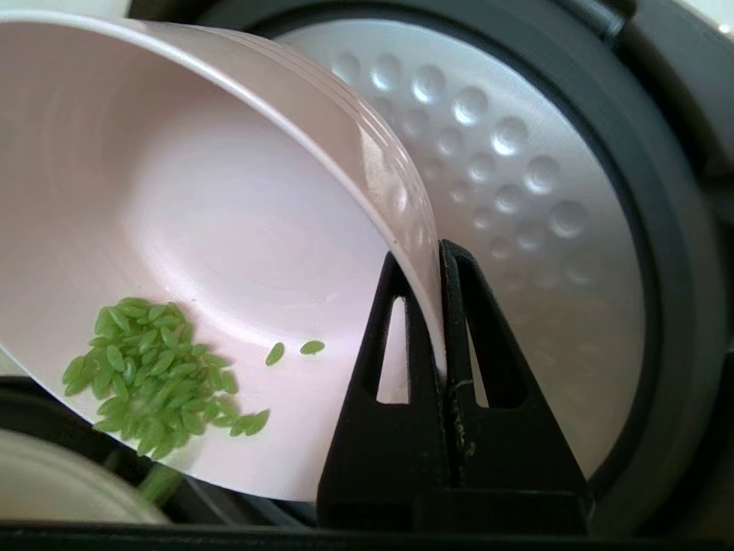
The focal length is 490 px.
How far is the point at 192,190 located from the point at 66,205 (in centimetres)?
3.4

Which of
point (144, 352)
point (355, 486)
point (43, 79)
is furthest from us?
point (144, 352)

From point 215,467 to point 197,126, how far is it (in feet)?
0.32

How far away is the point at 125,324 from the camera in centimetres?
15.4

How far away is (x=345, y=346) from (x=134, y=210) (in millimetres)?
79

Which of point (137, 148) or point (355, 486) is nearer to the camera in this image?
point (355, 486)

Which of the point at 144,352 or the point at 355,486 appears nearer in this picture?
the point at 355,486

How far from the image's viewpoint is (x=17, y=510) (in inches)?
7.76

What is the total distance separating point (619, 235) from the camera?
0.496 ft

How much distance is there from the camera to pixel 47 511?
19.7cm

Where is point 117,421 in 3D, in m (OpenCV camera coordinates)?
(-0.072, 0.042, 0.145)

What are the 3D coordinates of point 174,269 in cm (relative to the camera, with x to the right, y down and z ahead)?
(-6.3, -0.2, 16.5)

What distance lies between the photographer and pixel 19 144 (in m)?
0.12

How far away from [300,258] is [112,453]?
130 mm

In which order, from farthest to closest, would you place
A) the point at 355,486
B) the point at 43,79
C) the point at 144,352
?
the point at 144,352 → the point at 43,79 → the point at 355,486

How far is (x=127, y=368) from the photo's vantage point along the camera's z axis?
0.15 meters

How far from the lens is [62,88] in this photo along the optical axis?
0.386 feet

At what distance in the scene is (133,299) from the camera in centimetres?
15.8

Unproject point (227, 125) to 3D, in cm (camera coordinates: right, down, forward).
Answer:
(-3.9, -4.2, 13.9)

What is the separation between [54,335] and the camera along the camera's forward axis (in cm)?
14.3

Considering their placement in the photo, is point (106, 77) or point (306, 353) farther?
point (306, 353)

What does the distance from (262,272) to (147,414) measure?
2.14 inches

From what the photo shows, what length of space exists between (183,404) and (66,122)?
8.5 centimetres
